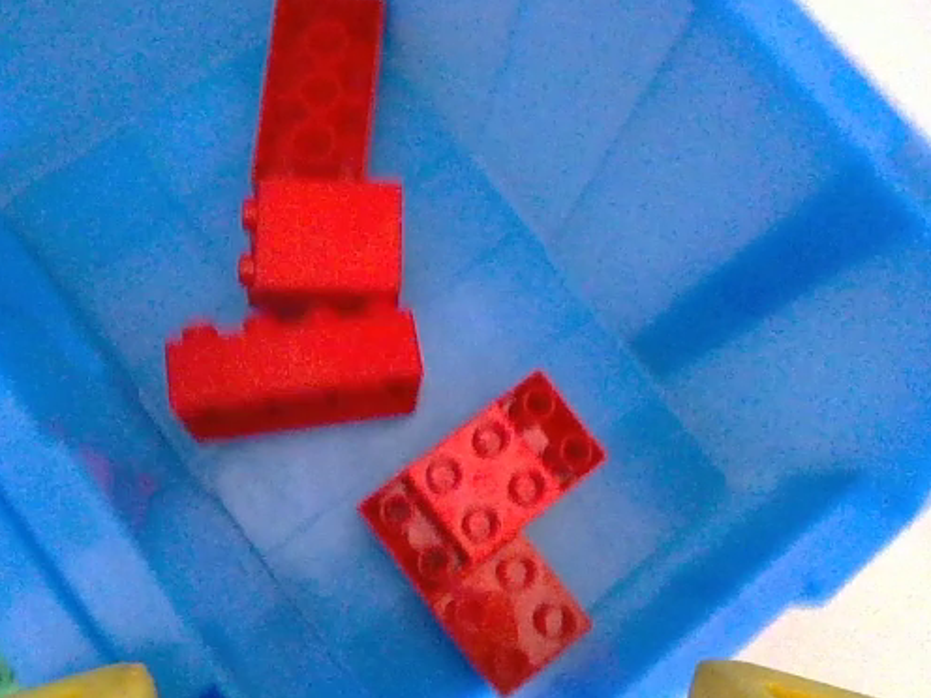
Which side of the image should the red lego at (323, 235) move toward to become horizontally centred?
right
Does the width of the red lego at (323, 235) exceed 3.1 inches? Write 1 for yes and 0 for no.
0
